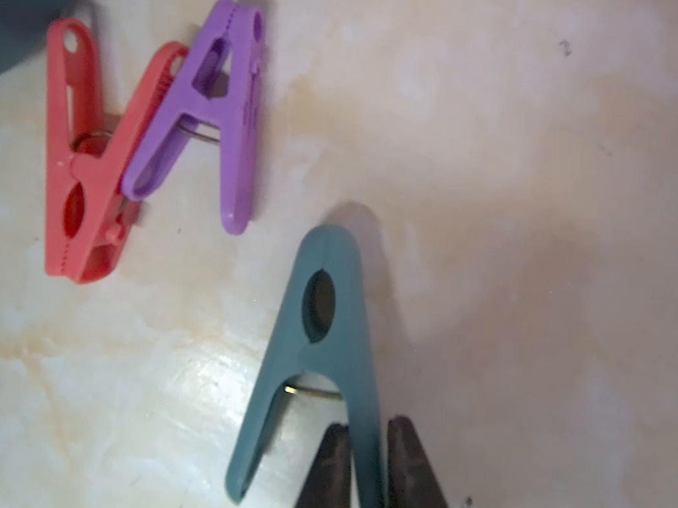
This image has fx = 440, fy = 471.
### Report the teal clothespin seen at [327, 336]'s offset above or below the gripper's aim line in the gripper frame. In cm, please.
Up 2 cm

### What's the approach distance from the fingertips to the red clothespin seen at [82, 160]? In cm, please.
3 cm

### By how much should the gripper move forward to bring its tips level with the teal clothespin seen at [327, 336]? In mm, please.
11 mm

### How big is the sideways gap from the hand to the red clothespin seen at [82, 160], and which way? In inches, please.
Left 3 in

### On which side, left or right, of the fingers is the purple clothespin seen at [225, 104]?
Left

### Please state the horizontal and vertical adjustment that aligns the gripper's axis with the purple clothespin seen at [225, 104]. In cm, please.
Left 3 cm and up 6 cm

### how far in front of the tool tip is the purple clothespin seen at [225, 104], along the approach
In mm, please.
35 mm

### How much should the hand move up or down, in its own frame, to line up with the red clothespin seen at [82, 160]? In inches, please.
Up 2 in

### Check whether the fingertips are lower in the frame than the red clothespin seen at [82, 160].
Yep

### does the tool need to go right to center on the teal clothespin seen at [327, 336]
Nope

